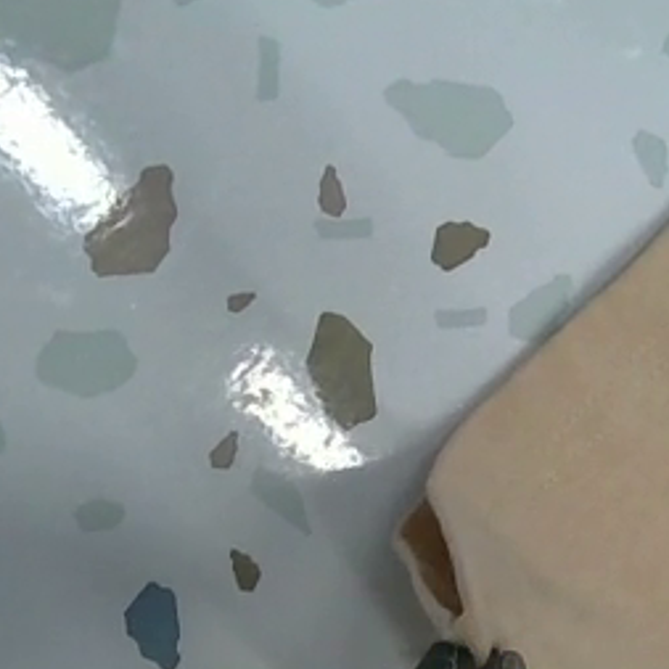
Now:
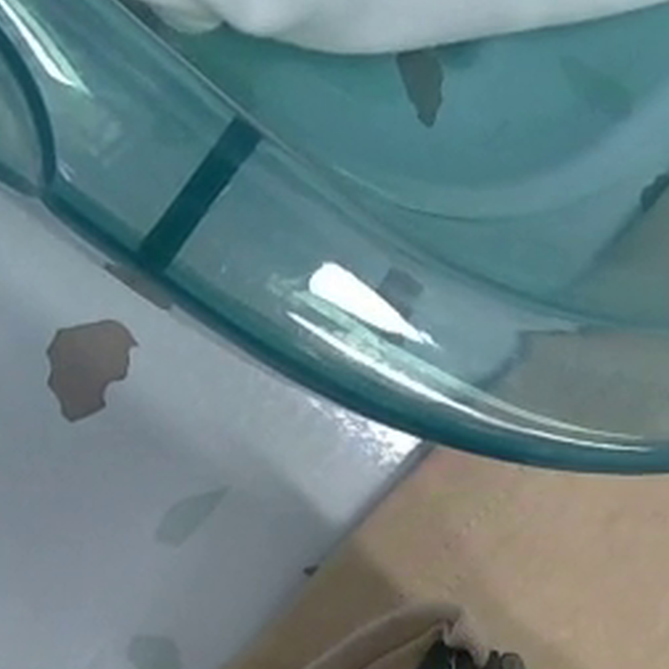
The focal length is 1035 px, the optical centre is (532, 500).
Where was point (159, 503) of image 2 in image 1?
[668, 21]
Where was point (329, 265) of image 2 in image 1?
out of view
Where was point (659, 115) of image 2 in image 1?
out of view
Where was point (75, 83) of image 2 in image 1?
out of view
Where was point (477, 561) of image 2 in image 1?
out of view
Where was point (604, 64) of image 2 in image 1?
out of view
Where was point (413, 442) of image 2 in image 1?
out of view
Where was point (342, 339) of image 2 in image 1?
out of view
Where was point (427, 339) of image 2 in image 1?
out of view
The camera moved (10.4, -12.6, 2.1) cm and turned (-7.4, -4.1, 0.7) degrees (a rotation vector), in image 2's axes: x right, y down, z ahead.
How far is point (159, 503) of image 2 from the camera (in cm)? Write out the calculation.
Match in image 1: (668, 21)
Lens distortion: small
Without the rotation = (668, 21) rotated by (7.4, 4.1, -0.7) degrees = (750, -162)
Parallax in y = -162 - 503 = -665 px
Pixels from centre = -162 - 500 = -662 px
Depth = (focal length * move down - pixels from centre * move ahead) / parallax = (1035 * (-12.6) - (-662) * 2.1) / (-665) = (-13041 - (-1390.2)) / (-665) = -11650.8 / (-665) = 17.5 cm
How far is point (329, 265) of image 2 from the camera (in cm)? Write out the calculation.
Match in image 1: out of view, so can't triangulate
Estimated depth ~ 9.3 cm
